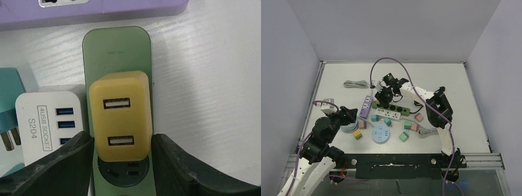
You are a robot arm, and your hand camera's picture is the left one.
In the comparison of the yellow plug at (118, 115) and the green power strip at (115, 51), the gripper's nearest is the yellow plug.
